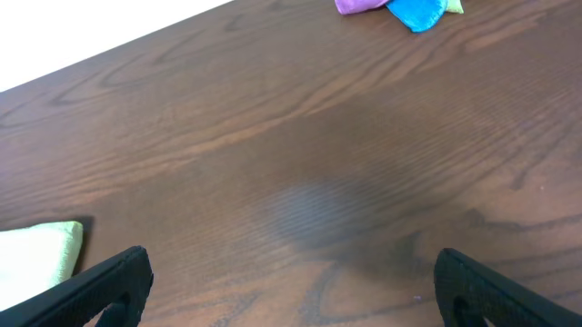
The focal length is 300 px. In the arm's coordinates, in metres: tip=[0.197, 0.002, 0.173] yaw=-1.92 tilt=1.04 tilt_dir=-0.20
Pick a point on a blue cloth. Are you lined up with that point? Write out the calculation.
Blue cloth: pixel (419, 13)
Spot straight below the gripper: (339, 324)
Error right in the picture ≈ 0.147 m
Error up in the picture ≈ 0.386 m
Picture right, in the arm's axes = (cos(yaw), sin(yaw)) = (cos(-1.92), sin(-1.92)) = (-0.342, -0.940)
Picture up, in the arm's axes = (-sin(yaw), cos(yaw)) = (0.940, -0.342)
Move = error right · picture right + error up · picture up = 0.147 · (-0.342, -0.940) + 0.386 · (0.940, -0.342) = (0.313, -0.270) m
Target = tip + move = (0.197, 0.002) + (0.313, -0.270) = (0.510, -0.268) m
Distance to move = √(0.313² + (-0.270)²) = 0.413 m
Lined up (within 0.02 m)? 0.413 ≥ 0.02, so no
